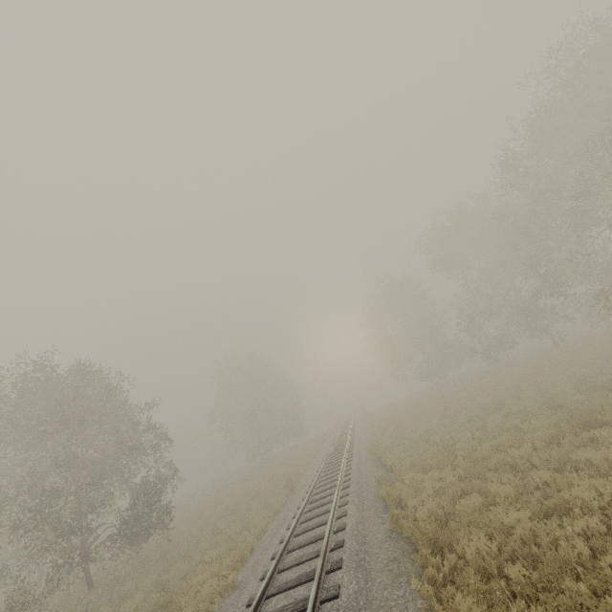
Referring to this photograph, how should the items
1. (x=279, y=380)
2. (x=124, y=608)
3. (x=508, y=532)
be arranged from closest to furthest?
(x=508, y=532) < (x=124, y=608) < (x=279, y=380)

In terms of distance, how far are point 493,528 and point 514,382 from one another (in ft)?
60.6

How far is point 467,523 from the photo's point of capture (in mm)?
7680

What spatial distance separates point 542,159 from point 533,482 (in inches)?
932

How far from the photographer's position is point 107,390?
19.2 meters

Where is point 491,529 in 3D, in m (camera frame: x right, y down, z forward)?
(4.06, 4.88, 6.68)

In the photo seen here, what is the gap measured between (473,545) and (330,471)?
485 inches

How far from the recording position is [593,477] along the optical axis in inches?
288

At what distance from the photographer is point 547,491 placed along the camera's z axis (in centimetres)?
768

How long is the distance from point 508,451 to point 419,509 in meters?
4.29

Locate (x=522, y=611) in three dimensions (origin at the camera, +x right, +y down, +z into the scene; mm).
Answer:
(3503, 4941, 4949)

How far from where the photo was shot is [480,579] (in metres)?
5.78

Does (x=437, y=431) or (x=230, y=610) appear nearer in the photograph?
(x=230, y=610)

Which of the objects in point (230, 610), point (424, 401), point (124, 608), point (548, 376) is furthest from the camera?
point (424, 401)

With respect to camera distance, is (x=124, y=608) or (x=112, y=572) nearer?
(x=124, y=608)

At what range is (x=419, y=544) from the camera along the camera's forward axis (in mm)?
7746

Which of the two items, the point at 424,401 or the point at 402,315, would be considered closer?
the point at 424,401

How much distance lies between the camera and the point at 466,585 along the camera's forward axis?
5.87 meters

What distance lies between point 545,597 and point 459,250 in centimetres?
3222

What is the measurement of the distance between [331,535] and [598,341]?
26.1 m

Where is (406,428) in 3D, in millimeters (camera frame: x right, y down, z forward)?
(7655, 9324, 23219)

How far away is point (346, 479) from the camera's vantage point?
14586 millimetres
